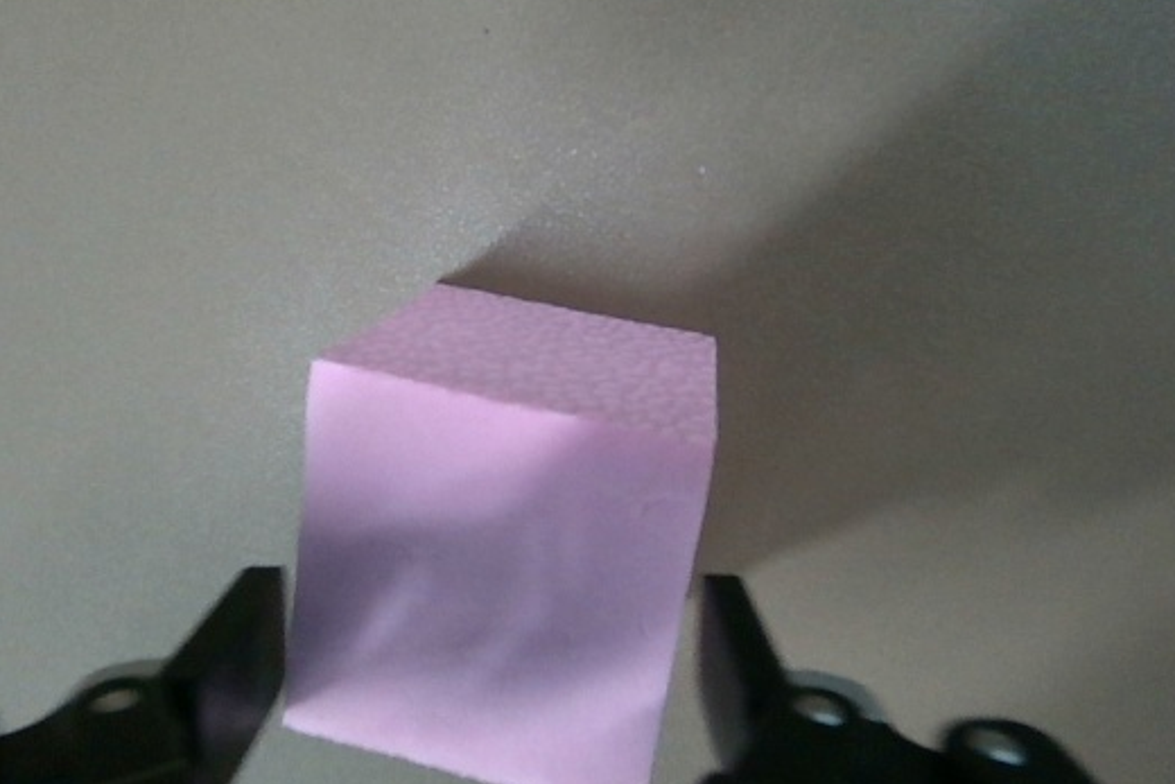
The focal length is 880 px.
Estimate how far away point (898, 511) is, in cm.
17.7
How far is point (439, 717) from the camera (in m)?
0.137
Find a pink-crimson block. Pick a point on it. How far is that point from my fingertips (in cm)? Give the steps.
Where the fingertips would meet: at (492, 632), depth ~ 16.4 cm
Pink-crimson block: at (507, 471), depth ~ 12.7 cm
Ahead = object depth - fingertip depth = 12.7 - 16.4 = -3.7 cm
Right of the fingertips ~ 0.5 cm
Down from the fingertips ~ -3.8 cm
Distance = sqrt(ahead**2 + right**2 + down**2) = sqrt((-3.7)**2 + 0.5**2 + (-3.8)**2) = 5.3 cm
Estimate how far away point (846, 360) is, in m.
0.173
